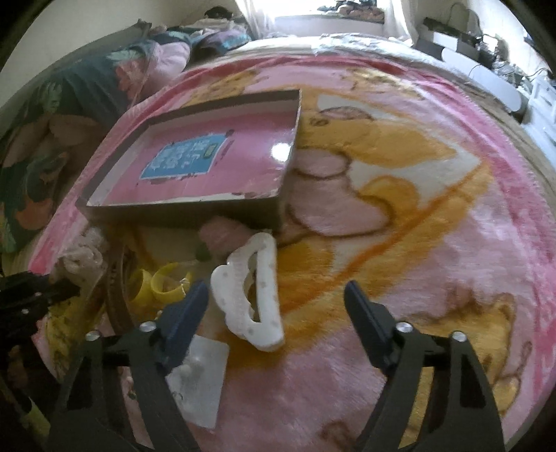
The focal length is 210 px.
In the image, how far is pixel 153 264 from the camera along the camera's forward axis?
0.171 metres

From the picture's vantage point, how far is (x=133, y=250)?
18.3 centimetres

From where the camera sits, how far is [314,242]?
165mm

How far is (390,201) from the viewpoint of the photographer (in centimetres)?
17.6

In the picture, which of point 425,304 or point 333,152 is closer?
point 425,304

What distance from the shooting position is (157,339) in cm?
6.7

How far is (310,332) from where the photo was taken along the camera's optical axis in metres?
0.123

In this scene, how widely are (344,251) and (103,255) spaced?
22.1cm

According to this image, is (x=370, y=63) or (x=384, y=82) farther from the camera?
(x=370, y=63)

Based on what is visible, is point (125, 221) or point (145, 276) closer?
point (145, 276)

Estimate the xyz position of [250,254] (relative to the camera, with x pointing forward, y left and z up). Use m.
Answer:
(0.137, 0.017, -0.017)

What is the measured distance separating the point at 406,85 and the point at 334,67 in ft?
0.645

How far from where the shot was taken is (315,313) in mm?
131

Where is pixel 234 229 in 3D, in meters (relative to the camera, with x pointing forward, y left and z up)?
(0.145, 0.029, -0.001)

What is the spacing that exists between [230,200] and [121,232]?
0.525 feet

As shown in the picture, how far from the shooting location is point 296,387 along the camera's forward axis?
4.02 inches

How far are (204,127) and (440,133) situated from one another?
0.371 meters

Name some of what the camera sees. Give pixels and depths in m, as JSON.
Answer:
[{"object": "pink scrunchie", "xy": [222, 233], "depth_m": 0.144}]
